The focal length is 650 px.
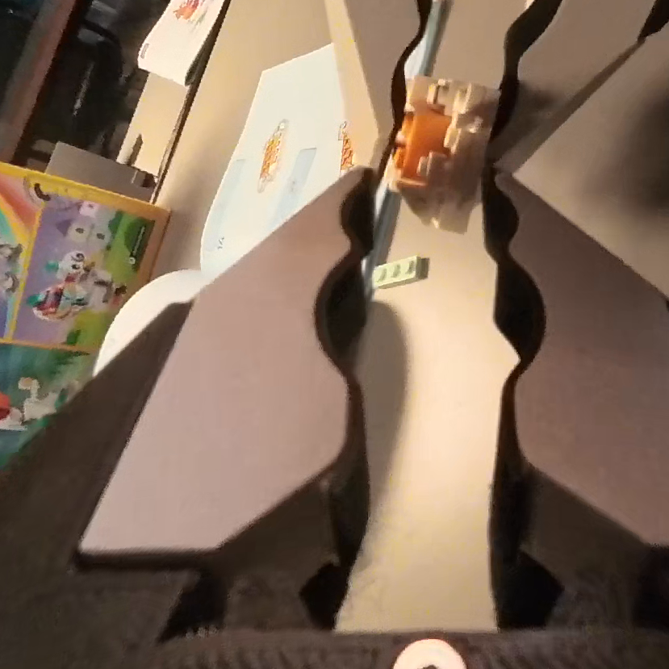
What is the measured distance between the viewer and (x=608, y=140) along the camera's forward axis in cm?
16.5

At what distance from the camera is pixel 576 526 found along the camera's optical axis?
6.8cm

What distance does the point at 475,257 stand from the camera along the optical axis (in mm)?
202

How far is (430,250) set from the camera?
0.729ft

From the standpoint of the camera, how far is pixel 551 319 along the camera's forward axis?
0.089 meters

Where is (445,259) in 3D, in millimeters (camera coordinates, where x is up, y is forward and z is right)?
(27, 215, 39)

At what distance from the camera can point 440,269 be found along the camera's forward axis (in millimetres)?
215

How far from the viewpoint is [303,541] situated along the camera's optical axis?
0.241ft

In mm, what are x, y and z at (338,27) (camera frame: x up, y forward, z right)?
(66, 132, 2)

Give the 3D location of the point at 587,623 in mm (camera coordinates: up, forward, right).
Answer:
(-25, 59, 23)

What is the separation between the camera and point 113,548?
0.071m

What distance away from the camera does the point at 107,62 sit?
110.94 inches
